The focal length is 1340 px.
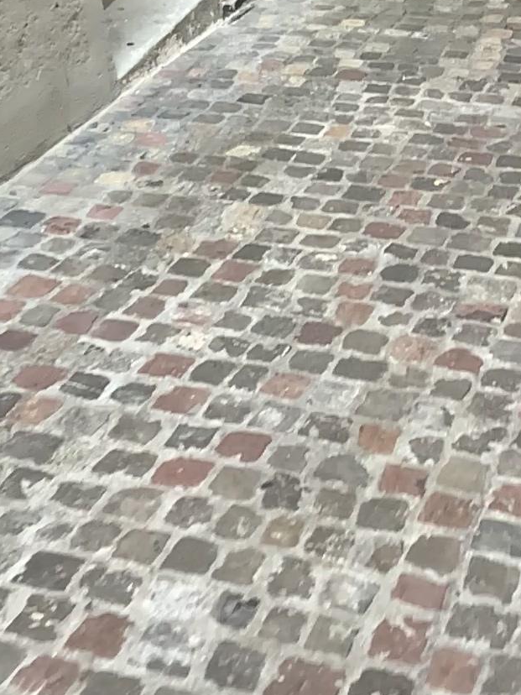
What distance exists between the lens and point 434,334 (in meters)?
2.90

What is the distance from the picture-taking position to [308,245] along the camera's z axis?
3280 mm

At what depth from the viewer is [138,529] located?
2.39 m

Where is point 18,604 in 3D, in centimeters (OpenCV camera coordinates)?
(-38, 40, 223)

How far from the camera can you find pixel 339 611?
2192 mm

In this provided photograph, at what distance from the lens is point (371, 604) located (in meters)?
2.20

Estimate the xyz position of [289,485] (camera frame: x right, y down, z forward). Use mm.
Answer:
(54, 245, 2478)

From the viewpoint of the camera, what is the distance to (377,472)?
98.2 inches

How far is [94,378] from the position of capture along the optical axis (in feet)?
9.23

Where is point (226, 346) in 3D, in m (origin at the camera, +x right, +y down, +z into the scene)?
(-0.07, 0.00, 2.89)

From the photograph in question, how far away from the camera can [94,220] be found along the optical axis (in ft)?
11.3

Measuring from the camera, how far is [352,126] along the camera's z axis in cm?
394
